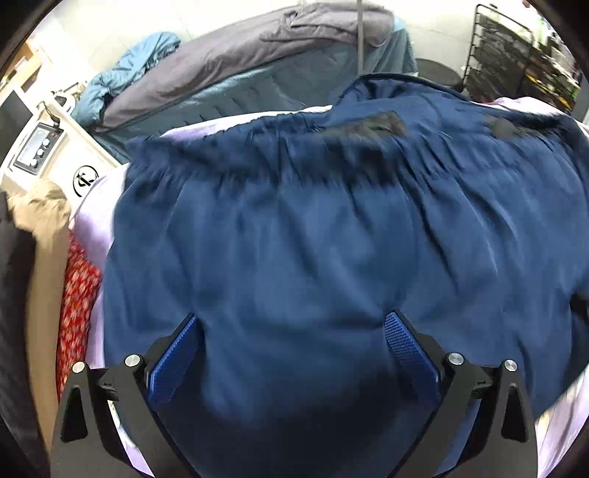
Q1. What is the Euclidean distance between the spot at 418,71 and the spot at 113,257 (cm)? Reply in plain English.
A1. ~101.5 centimeters

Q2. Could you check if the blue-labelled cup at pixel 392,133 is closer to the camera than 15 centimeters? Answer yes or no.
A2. There isn't a blue-labelled cup in this view.

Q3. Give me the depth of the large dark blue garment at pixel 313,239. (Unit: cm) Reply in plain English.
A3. Roughly 11.9 centimeters.

